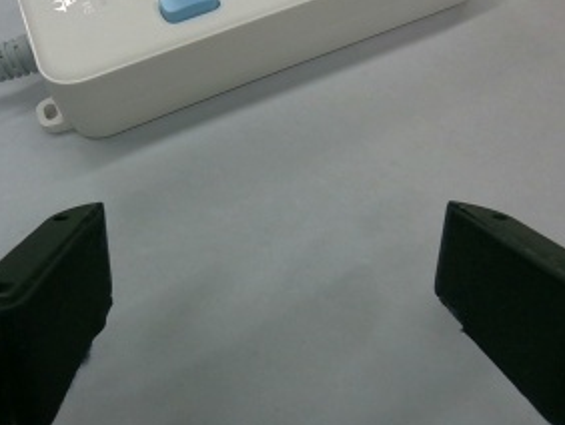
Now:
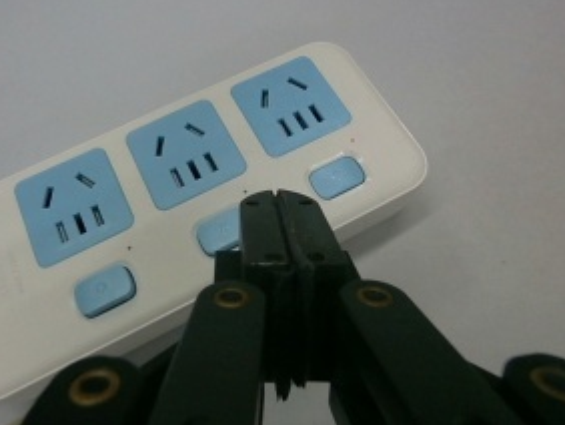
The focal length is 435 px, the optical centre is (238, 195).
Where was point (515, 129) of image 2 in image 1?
out of view
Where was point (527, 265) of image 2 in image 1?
out of view
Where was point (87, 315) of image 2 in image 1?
[169, 21]
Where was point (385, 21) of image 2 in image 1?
out of view
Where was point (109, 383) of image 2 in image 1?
on the gripper
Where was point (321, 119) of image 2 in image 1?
out of view
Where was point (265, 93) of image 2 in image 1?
out of view
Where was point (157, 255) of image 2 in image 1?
out of view
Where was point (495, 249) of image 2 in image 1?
out of view
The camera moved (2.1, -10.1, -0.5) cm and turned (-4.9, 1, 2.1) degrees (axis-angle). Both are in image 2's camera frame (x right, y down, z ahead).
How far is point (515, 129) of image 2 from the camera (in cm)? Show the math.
In image 1: out of view, so can't triangulate
Depth ≈ 18.5 cm
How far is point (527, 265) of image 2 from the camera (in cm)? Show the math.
In image 1: out of view, so can't triangulate
Depth ≈ 16.2 cm
